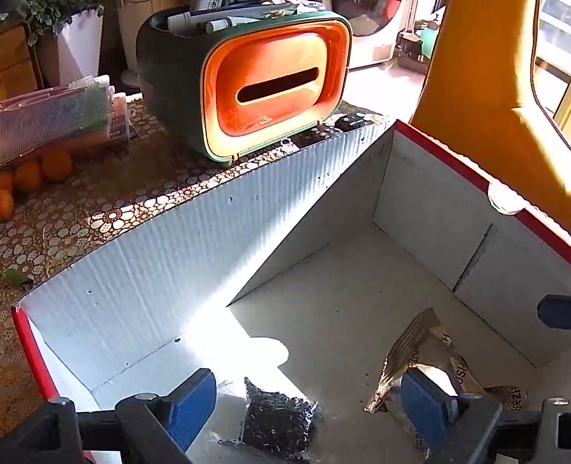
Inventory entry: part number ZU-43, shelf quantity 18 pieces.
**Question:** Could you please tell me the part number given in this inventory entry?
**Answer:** The part number is ZU-43.

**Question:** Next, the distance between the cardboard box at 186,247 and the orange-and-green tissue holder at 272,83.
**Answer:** 21.5 cm

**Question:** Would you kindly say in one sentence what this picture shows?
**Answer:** The picture shows a gripper above an open box that has a couple of crumpled items lying inside it.

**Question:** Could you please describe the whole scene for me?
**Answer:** An open box with a pale interior and red edges fills much of the view, holding a crumpled gold wrapper and a small dark crumpled item. Behind it, on a brown patterned surface, are a green container with an orange front and some orange round items beside a clear plastic container. Dark gripper fingers reach in from the bottom of the picture, and bright sunlight falls across part of the box.

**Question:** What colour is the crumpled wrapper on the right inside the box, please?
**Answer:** The crumpled wrapper is gold.

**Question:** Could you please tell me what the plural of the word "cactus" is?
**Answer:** The plural of "cactus" is "cacti", although "cactuses" is also accepted.

